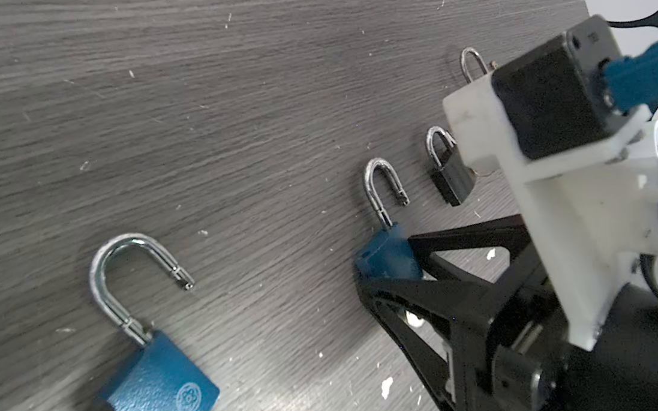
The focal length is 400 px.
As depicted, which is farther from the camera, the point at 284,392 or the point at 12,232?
the point at 284,392

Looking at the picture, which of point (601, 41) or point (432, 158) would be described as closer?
point (601, 41)

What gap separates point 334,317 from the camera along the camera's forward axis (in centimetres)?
21.4

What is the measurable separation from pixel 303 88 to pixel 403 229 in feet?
0.320

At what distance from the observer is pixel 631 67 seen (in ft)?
0.385

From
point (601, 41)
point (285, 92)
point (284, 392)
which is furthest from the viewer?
point (285, 92)

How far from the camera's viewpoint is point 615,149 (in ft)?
0.389

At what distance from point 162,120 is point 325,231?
0.098m

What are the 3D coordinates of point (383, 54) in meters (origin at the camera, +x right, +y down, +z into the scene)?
(0.036, -0.094, 0.272)

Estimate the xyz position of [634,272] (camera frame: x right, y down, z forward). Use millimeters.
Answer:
(110, 23, 156)

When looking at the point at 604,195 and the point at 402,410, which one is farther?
the point at 402,410

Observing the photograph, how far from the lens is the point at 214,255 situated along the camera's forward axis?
0.580 feet

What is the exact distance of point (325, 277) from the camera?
21.4cm

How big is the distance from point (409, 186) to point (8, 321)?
21.8cm

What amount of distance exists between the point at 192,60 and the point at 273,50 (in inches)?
1.90

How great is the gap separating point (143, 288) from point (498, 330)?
135 mm

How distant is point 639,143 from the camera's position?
0.428ft

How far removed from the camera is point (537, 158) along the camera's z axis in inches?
5.29

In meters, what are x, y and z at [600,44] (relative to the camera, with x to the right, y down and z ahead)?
(0.080, -0.045, 0.125)

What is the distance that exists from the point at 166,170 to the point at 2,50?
0.070m

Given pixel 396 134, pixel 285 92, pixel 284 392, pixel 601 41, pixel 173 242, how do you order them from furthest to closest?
pixel 396 134 → pixel 285 92 → pixel 284 392 → pixel 173 242 → pixel 601 41

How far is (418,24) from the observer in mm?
302

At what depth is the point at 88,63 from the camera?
154 mm
